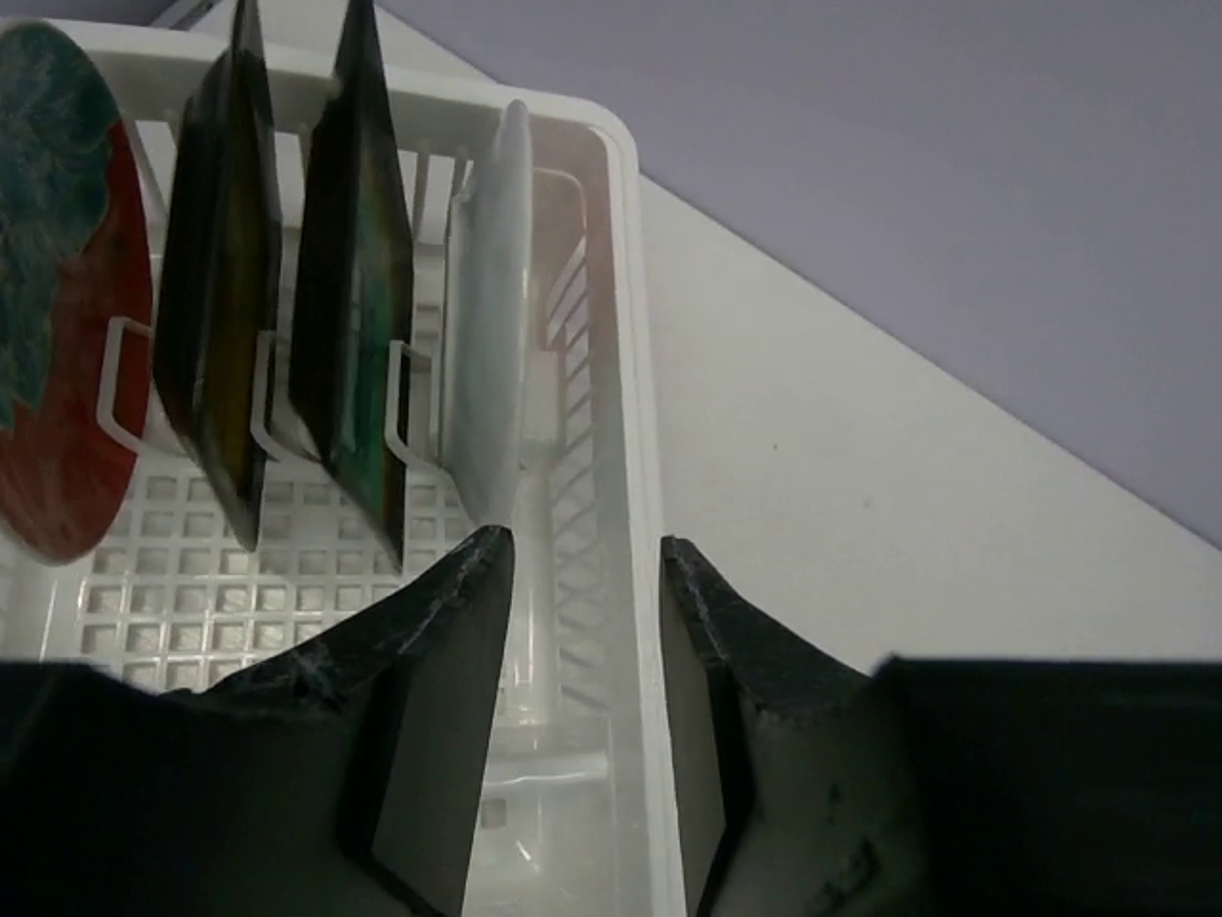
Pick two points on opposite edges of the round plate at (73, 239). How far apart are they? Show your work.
True span ≈ 21.2 cm
Edges: (76, 46), (76, 556)
Apparent span = 556 - 46 = 510 px
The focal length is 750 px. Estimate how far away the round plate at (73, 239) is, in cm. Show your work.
Distance = focal length · true span / apparent span = 750 · 21.2 / 510 = 31.2 cm
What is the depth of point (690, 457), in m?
0.51
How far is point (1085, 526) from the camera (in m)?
0.60
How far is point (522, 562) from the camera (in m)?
0.45
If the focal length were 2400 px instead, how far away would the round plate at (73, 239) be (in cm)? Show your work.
Distance = focal length · true span / apparent span = 2400 · 21.2 / 510 = 99.8 cm
